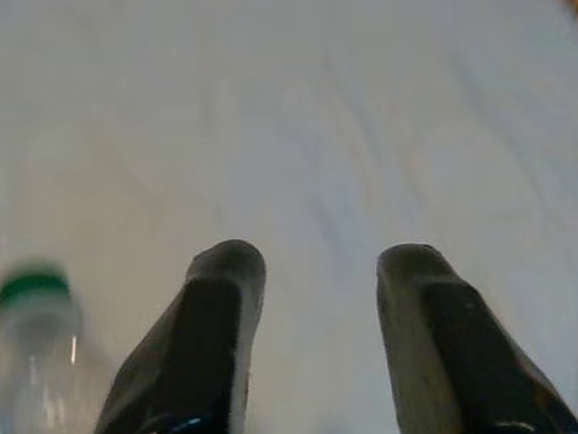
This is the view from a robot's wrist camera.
Q1. How much distance separates the camera from point [99, 51] in inches? Number only.
A1. 14.1

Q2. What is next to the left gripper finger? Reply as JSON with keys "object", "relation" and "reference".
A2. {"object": "clear bottle with green cap", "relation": "next to", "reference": "left gripper finger"}

Q3. how far away is the bottle at [28, 388] from the camera in this shot
Use inches. Number only.
A3. 6.5

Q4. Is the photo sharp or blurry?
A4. Mostly blurry, especially the background

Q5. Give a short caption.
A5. Open gripper above a pale surface

